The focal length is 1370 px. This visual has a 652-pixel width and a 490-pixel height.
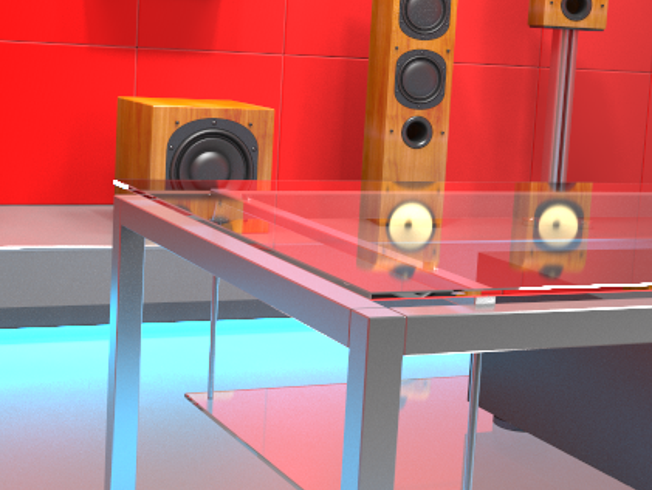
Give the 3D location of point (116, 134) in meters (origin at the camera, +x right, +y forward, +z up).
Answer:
(-0.62, 4.06, 0.33)

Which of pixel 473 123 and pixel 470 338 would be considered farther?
pixel 473 123

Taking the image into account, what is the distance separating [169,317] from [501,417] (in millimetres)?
2692

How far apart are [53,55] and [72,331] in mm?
973

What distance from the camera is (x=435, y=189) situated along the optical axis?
1.36 m

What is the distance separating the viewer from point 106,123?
4.32 meters

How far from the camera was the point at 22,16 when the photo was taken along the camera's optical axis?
4164mm

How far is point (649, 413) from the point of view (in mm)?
1067

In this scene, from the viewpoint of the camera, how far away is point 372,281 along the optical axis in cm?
84

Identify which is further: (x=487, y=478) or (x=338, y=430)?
(x=338, y=430)

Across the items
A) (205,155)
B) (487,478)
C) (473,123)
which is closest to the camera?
(487,478)

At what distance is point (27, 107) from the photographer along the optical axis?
421 centimetres

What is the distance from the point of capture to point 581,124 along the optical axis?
5065mm

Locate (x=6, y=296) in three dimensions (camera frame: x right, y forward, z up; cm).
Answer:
(-81, 348, -13)

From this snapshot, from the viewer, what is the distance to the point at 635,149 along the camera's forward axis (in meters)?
5.18

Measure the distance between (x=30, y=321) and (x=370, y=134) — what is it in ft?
4.07

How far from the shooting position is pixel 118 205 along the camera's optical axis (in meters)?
1.29

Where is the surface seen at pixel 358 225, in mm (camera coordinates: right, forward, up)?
(26, 1084, 15)

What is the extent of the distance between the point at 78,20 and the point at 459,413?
124 inches

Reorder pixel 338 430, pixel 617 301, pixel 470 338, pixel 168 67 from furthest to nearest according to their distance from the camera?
pixel 168 67
pixel 338 430
pixel 617 301
pixel 470 338

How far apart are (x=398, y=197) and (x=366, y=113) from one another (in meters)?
3.11

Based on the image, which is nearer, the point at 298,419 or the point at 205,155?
the point at 298,419

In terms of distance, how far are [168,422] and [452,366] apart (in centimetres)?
92
